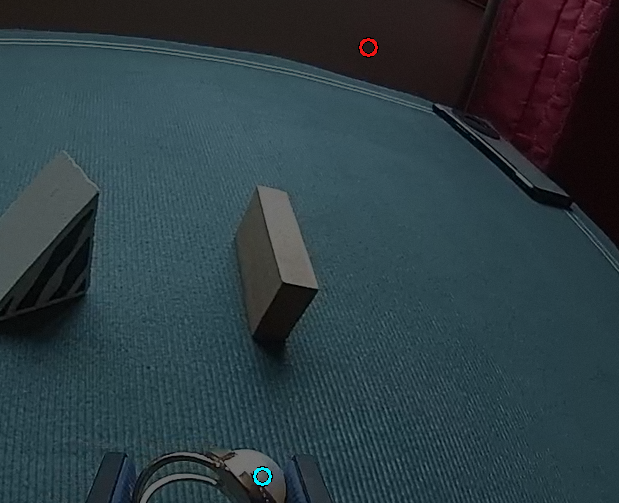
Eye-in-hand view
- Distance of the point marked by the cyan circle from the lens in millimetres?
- 109 millimeters
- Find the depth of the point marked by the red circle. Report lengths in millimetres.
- 669 millimeters
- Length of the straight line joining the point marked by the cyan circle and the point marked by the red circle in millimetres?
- 653 millimeters
